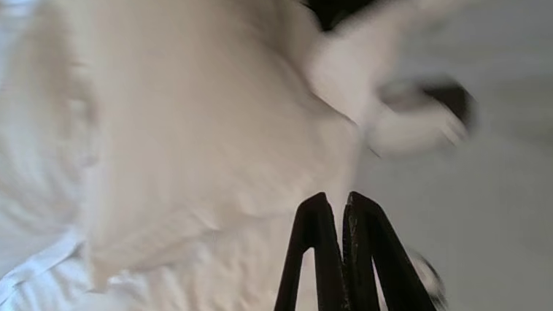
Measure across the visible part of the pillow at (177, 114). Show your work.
True span ≈ 31.1 cm
Opposite edges: (96, 122), (303, 103)
Apparent span = √((303 − 96)² + (122 − 103)²) = 208 px
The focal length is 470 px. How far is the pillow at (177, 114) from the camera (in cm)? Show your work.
Distance = focal length × true span ÷ apparent span = 470 × 31.1 ÷ 208 = 70.3 cm
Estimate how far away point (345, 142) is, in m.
0.682
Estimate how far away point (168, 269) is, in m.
0.777
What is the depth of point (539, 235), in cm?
27.0
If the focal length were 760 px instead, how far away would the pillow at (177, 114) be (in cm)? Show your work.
Distance = focal length × true span ÷ apparent span = 760 × 31.1 ÷ 208 = 113.6 cm
